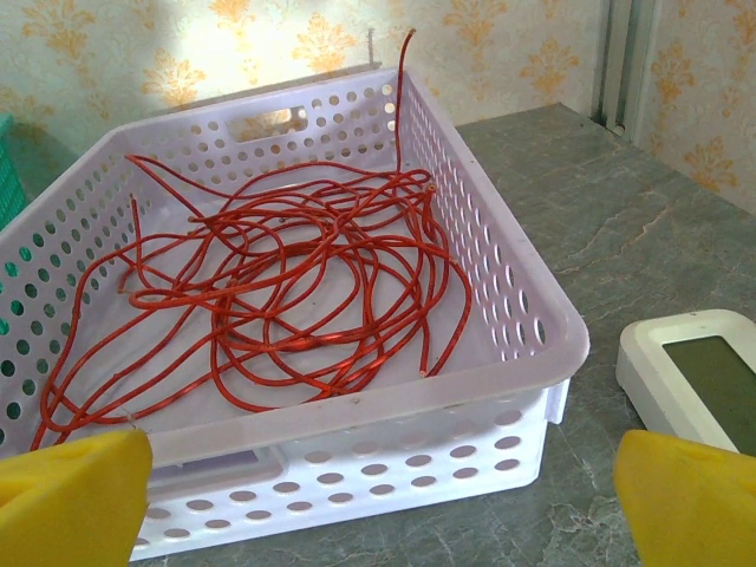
[request] if the hand moves 74 mm straight ahead, does it still fall short of the white basket located at (410, 442)
[reply] no
[request] quick check: the teal basket located at (12, 191) left or right of the tool tip
[reply] It's left for the teal basket located at (12, 191).
[request] Is the gripper going to be short of the teal basket located at (12, 191) even after moving 600 mm in the direction it points?
[reply] no
[request] What's the horizontal offset of the white basket located at (410, 442) from the tool tip in this view (millimetres)?
[reply] Roughly 8 mm right.
